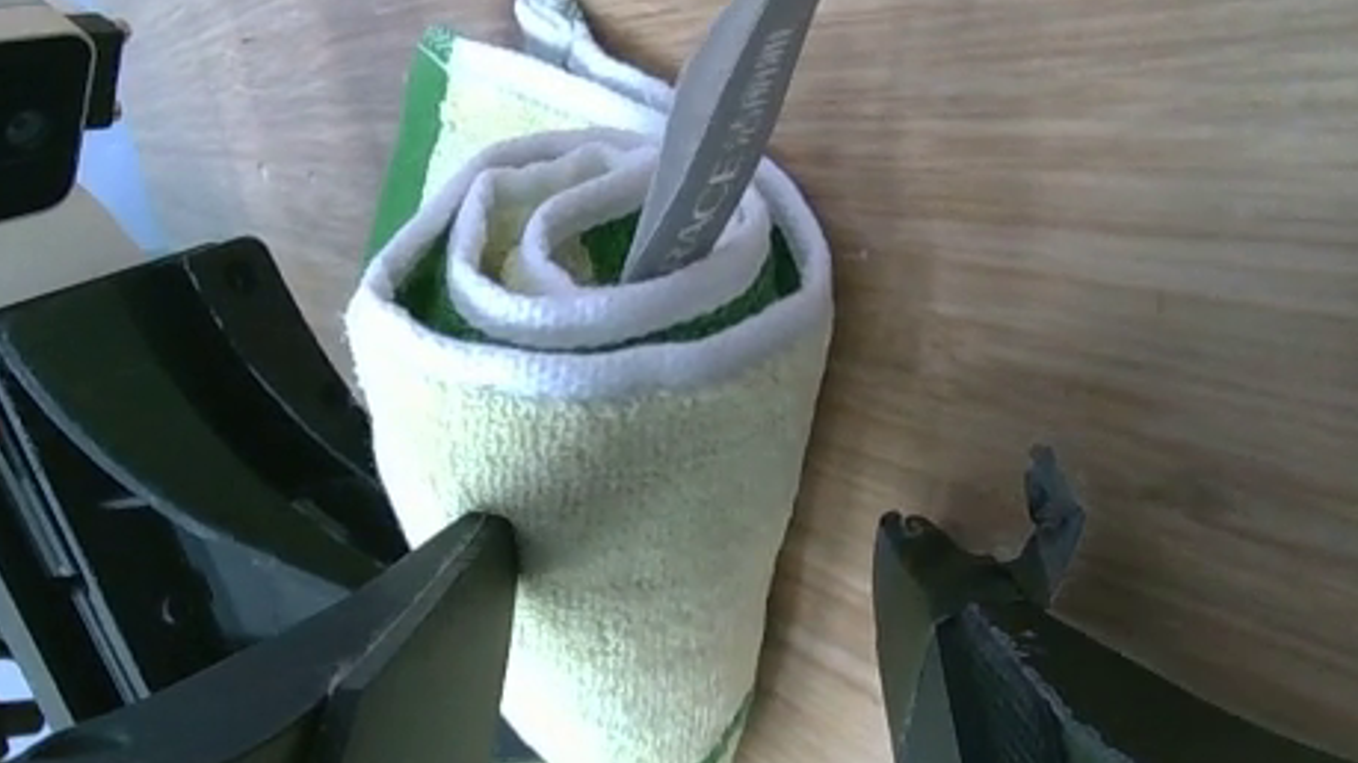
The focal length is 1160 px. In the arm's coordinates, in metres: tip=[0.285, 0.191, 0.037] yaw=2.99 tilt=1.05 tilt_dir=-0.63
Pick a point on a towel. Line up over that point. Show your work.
Towel: at (631, 421)
Going straight down, the gripper lands at: (692, 545)
Error right in the picture: about 0.004 m
Error up in the picture: about 0.022 m
Picture right, in the arm's axes = (cos(yaw), sin(yaw)) = (cos(2.99), sin(2.99)) = (-0.989, 0.151)
Picture up, in the arm's axes = (-sin(yaw), cos(yaw)) = (-0.151, -0.989)
Move = error right * picture right + error up * picture up = 0.004 * (-0.989, 0.151) + 0.022 * (-0.151, -0.989) = (-0.007, -0.021) m
New position = tip + move = (0.285, 0.191) + (-0.007, -0.021) = (0.278, 0.170) m
Length of the move = sqrt((-0.007)^2 + (-0.021)^2) = 0.022 m
Lined up before the move (within 0.02 m)? 0.022 >= 0.02, so no
